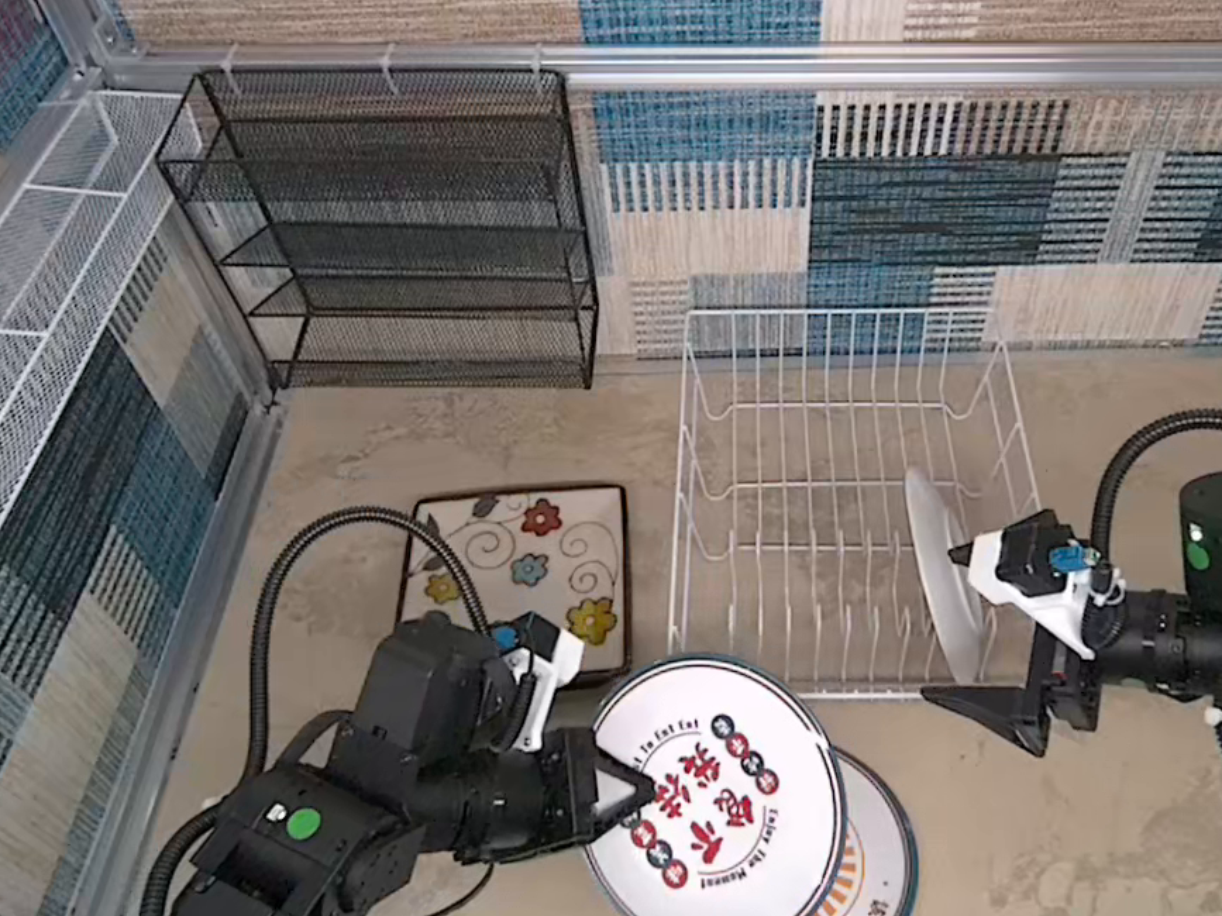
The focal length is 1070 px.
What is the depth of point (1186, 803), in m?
0.90
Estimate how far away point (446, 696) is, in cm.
57.1
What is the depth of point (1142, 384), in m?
1.23
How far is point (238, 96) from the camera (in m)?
0.95
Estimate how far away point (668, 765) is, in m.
0.73
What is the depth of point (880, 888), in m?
0.84
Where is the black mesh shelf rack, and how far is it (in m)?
(375, 229), 1.117 m
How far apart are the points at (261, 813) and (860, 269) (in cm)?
84.8
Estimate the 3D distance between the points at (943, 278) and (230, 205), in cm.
75.6
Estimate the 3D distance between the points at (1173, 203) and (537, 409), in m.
0.71
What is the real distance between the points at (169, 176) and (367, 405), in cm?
37.5
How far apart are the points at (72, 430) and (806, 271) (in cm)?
72.1
